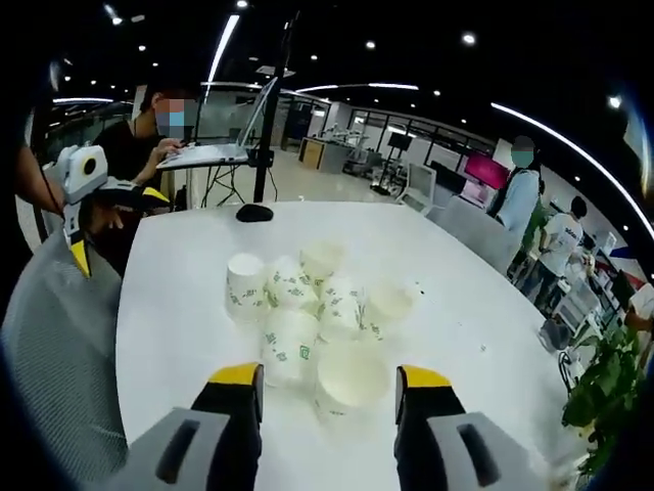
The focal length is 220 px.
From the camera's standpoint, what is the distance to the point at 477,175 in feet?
6.918

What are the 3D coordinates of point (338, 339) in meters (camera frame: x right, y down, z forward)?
(0.016, 0.111, 0.297)

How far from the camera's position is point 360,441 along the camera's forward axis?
7.48 inches

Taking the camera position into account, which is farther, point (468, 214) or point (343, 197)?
point (343, 197)

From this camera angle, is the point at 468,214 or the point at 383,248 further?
the point at 468,214

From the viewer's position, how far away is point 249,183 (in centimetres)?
304.6

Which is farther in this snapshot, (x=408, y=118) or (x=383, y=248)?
(x=408, y=118)

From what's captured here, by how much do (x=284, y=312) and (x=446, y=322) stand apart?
35.6 centimetres

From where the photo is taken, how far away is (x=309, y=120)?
5271 millimetres

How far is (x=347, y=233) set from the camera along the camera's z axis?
632 mm

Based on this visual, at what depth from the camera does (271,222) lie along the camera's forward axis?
571 millimetres

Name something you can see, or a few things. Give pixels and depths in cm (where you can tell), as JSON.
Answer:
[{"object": "tipped cup", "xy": [351, 378], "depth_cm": 18.3}, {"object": "paper cups", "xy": [312, 307]}, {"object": "laptop", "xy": [209, 153], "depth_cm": 52.5}, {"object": "table", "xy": [174, 297], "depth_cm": 28.7}]

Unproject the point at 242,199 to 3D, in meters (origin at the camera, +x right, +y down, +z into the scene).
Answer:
(-1.066, -0.783, 2.480)

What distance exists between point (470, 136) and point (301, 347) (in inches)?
237.75

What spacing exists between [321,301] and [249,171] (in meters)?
4.018

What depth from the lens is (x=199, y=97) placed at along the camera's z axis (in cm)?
380.2

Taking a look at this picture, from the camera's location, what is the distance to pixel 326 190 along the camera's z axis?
11.747 feet

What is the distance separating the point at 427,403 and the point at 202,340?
287mm
